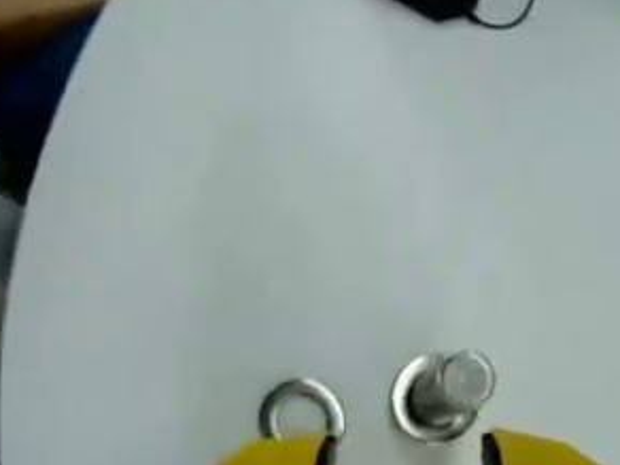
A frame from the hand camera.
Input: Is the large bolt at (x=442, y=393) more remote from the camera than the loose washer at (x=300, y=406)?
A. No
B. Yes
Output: A.
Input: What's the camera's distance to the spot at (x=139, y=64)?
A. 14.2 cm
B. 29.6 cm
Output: B.
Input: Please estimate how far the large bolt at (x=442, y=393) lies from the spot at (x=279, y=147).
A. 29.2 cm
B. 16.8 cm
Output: B.
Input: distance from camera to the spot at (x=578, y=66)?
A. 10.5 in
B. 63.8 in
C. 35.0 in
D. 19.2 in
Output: A.
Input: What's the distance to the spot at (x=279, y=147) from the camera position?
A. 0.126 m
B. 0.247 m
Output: B.
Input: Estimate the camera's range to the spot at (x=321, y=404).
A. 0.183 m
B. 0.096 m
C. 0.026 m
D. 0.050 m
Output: A.
